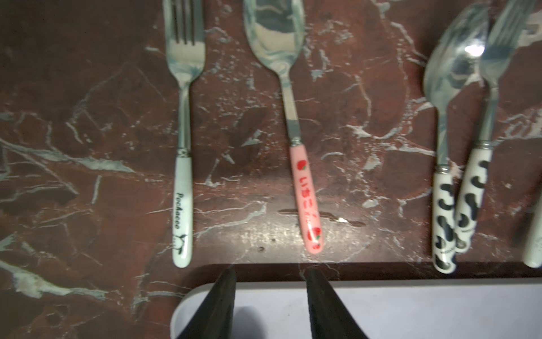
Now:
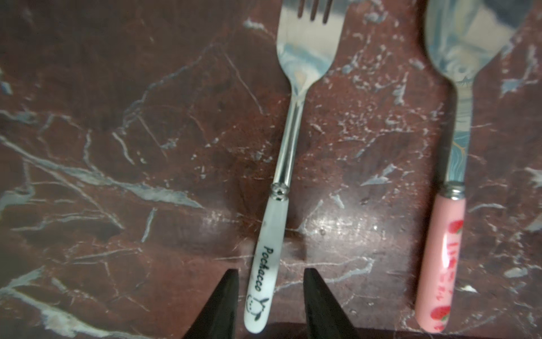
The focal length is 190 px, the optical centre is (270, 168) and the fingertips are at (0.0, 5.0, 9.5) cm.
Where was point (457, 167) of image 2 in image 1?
[294, 126]
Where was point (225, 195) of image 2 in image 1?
[149, 161]
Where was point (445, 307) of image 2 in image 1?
[314, 228]
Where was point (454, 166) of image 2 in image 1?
[292, 125]
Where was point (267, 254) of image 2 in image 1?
[179, 198]
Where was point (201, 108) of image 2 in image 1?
[125, 101]
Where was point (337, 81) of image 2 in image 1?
[209, 78]
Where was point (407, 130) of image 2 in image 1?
[262, 106]
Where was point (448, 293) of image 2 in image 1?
[312, 216]
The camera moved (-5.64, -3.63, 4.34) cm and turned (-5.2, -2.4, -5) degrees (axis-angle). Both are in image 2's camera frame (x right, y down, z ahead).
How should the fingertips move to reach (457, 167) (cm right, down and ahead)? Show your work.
In image 1: (294, 126)
Lens distortion: small
Without the rotation = (294, 126) rotated by (5.2, 2.4, 5) degrees = (307, 110)
Shift in x = 307 - 457 = -150 px
Pixels from centre = 307 - 270 = 37 px
Depth = (focal length * move right - pixels from centre * move ahead) / shift = (190 * (-5.64) - 37 * 4.34) / (-150) = (-1071.6 - 160.58) / (-150) = -1232.18 / (-150) = 8.2 cm
Right of the camera = (x - centre x) * depth / focal length = (457 - 270) * 8.2 / 190 = 8.1 cm
Down from the camera = (y - centre y) * depth / focal length = (167 - 168) * 8.2 / 190 = 0.0 cm
Offset = (right, down, depth) - fingertips = (8.1, 0.0, 8.2) - (0.0, 5.0, 9.5) = (8.1, -5.0, -1.3) cm
Would closing now pinch that exact spot? no
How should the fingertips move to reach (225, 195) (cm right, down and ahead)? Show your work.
In image 1: (149, 161)
Lens distortion: small
Without the rotation = (149, 161) rotated by (5.2, 2.4, 5) degrees = (161, 134)
Shift in x = 161 - 225 = -64 px
Pixels from centre = 161 - 270 = -109 px
Depth = (focal length * move right - pixels from centre * move ahead) / shift = (190 * (-5.64) - (-109) * 4.34) / (-64) = (-1071.6 - (-473.06)) / (-64) = -598.54 / (-64) = 9.4 cm
Right of the camera = (x - centre x) * depth / focal length = (225 - 270) * 9.4 / 190 = -2.2 cm
Down from the camera = (y - centre y) * depth / focal length = (195 - 168) * 9.4 / 190 = 1.3 cm
Offset = (right, down, depth) - fingertips = (-2.2, 1.3, 9.4) - (0.0, 5.0, 9.5) = (-2.2, -3.7, -0.1) cm
Would closing now pinch that exact spot? no
